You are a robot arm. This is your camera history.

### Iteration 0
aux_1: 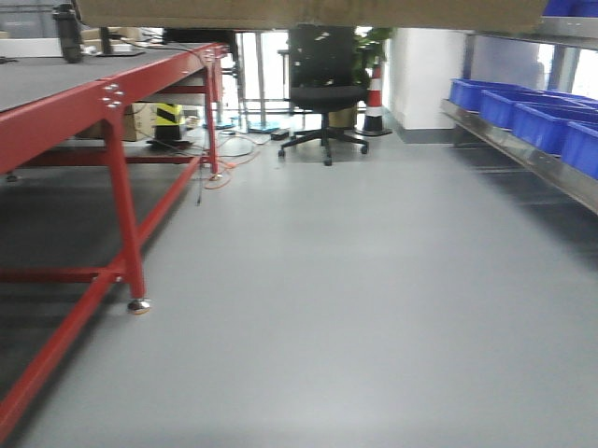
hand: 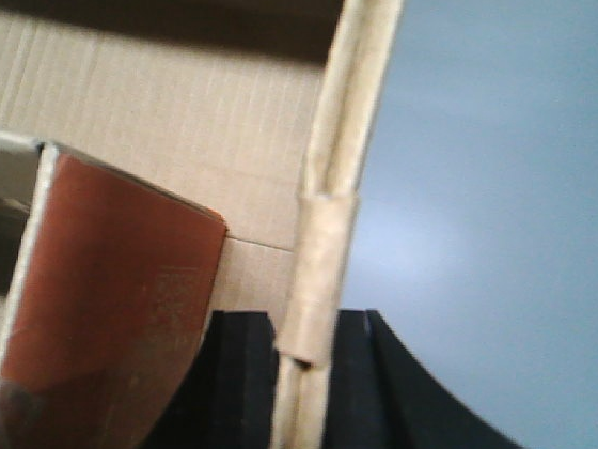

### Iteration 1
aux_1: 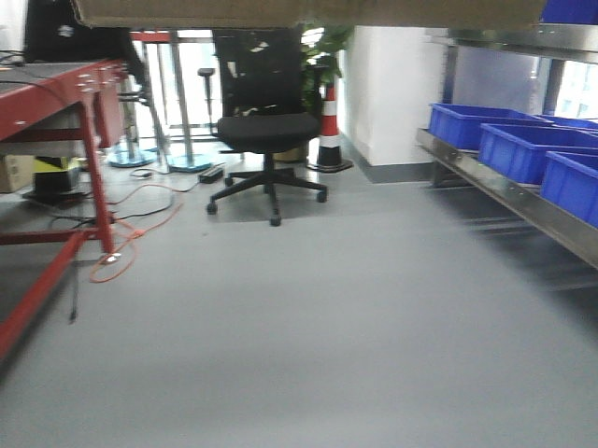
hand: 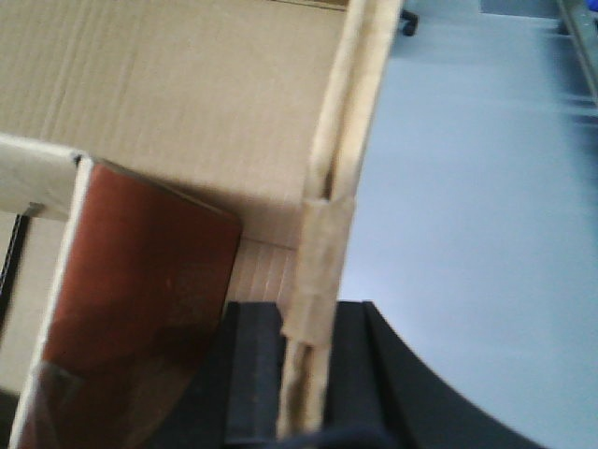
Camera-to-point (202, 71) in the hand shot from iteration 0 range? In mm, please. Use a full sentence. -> The z-distance from the camera to point (202, 71) in the hand shot from iteration 0 is 265 millimetres.
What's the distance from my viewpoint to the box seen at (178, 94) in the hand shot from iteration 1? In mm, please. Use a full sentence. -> Measured from the camera, the box seen at (178, 94) in the hand shot from iteration 1 is 285 millimetres away.
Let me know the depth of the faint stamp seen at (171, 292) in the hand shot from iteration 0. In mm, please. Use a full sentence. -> The faint stamp seen at (171, 292) in the hand shot from iteration 0 lies at roughly 198 millimetres from the camera.
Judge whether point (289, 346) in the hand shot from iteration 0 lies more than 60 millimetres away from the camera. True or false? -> true
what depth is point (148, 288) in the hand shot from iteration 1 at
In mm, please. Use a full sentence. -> The z-distance from the camera to point (148, 288) in the hand shot from iteration 1 is 173 millimetres.
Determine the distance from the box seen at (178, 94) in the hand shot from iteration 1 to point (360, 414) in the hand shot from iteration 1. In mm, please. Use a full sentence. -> The distance separating the box seen at (178, 94) in the hand shot from iteration 1 and point (360, 414) in the hand shot from iteration 1 is roughly 249 millimetres.
